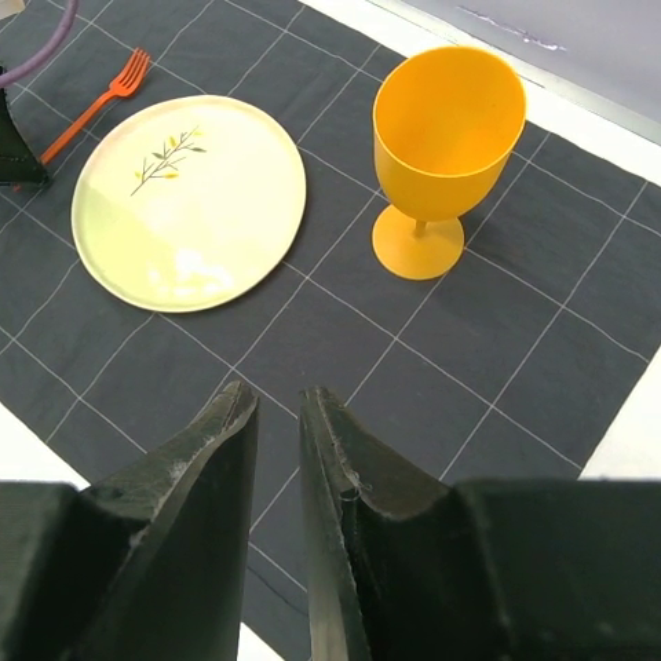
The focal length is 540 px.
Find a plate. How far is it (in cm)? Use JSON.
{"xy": [189, 198], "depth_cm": 47.9}
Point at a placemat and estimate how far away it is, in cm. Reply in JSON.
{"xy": [496, 368], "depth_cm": 41.1}
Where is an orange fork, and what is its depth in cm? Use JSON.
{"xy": [128, 81], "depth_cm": 52.6}
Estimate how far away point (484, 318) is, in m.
0.422
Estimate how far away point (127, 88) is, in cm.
52.5
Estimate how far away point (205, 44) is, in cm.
53.0
